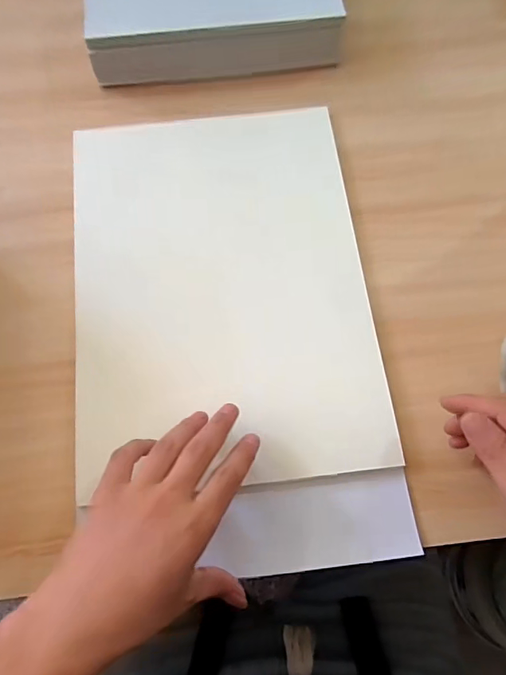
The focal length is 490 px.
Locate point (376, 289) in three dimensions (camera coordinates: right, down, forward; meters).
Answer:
(0.115, -0.042, 0.456)

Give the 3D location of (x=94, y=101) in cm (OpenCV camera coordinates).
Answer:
(-16.7, -24.5, 53.9)

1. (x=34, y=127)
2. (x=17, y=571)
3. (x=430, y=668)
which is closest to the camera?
(x=17, y=571)

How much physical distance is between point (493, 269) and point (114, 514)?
401 mm

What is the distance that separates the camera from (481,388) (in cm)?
40.2

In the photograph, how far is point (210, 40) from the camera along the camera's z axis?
1.763 feet

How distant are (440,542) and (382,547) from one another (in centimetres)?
4.5

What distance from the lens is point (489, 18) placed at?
579mm

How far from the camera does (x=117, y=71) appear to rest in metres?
0.54

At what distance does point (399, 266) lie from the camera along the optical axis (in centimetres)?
46.4

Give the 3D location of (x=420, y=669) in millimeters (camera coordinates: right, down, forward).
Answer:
(166, 329, 450)

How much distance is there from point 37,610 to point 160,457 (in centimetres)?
11.3

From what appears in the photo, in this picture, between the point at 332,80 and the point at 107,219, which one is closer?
the point at 107,219

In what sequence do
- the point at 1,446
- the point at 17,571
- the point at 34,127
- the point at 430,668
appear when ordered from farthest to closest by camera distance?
the point at 34,127 > the point at 430,668 > the point at 1,446 > the point at 17,571

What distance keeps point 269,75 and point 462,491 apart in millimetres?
472

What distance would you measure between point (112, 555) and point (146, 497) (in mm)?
40

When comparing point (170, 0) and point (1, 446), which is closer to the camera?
point (1, 446)

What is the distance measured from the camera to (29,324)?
44.3 cm

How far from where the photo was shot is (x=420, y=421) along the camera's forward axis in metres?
0.40

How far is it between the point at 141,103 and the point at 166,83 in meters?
0.04

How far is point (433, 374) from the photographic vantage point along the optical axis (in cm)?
41.7

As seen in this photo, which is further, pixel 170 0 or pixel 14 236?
pixel 170 0

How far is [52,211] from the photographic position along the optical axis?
0.48 metres
